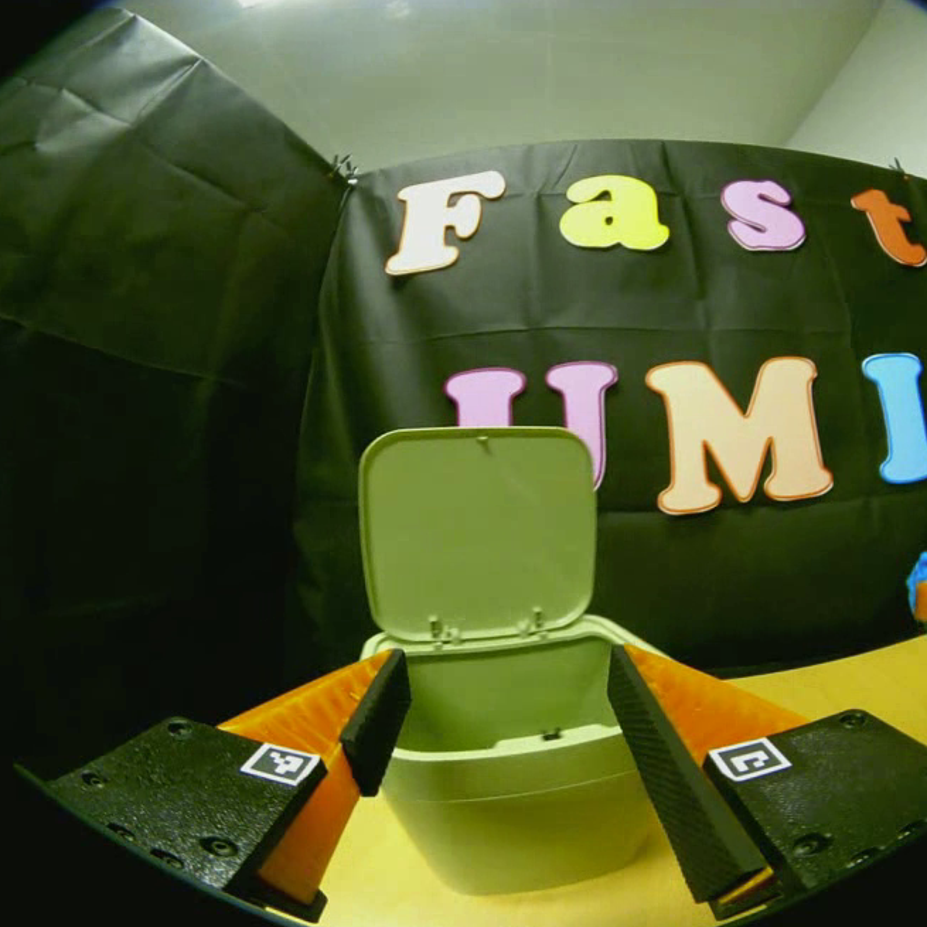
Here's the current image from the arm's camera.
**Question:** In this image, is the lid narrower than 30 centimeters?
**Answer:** Yes.

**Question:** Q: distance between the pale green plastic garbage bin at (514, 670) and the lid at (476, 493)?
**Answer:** 19.1 centimeters.

